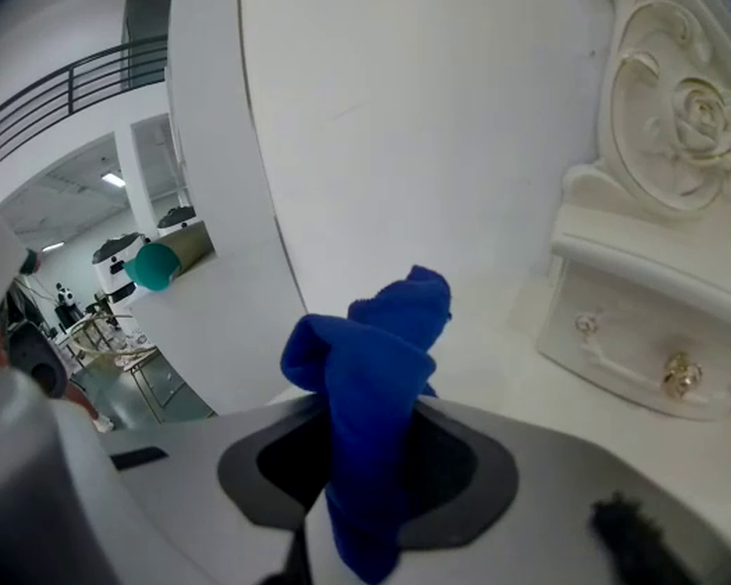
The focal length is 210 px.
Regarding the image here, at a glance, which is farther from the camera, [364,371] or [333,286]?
[333,286]

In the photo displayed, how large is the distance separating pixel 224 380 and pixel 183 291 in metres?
0.425

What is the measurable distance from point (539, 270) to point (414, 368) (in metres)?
0.238

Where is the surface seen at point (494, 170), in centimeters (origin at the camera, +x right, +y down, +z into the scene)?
(15.1, -14.3, 20.0)

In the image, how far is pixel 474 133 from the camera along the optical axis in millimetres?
195

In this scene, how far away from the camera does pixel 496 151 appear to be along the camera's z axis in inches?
7.39

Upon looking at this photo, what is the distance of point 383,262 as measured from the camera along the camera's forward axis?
41.6 centimetres

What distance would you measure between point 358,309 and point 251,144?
81.0cm

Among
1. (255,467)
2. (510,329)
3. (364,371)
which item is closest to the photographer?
(255,467)

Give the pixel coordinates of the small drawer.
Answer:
(642, 351)

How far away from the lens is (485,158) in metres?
0.201

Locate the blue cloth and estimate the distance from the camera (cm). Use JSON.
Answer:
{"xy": [368, 351], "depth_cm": 8.3}

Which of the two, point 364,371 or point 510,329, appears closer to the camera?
point 364,371

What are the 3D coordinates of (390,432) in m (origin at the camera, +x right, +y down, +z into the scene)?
(0.010, 0.059, 0.078)

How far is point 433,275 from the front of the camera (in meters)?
0.103

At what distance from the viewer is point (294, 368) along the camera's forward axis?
104 millimetres

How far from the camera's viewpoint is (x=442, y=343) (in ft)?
0.521

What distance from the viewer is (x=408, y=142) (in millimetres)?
261

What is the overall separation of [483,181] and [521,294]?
0.142 meters
